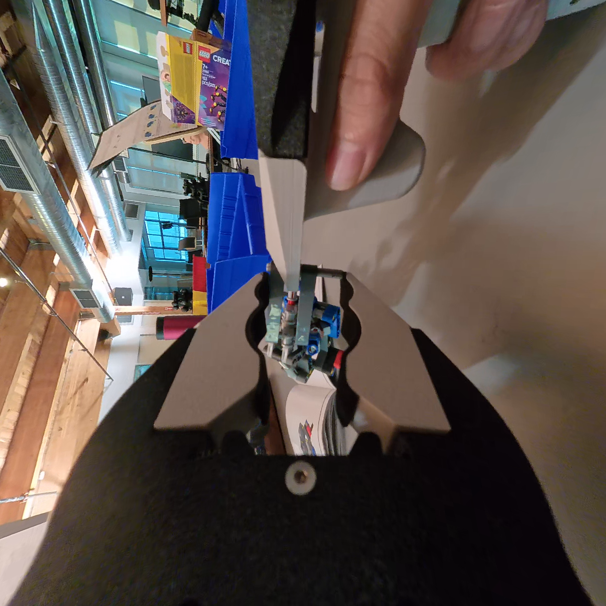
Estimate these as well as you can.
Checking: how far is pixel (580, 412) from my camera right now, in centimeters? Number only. 9.2
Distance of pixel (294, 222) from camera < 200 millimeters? Yep.
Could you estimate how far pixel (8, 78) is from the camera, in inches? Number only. 137.4
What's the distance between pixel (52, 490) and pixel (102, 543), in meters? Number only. 6.790
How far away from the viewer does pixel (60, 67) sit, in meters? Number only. 4.040
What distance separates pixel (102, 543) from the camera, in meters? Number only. 0.042
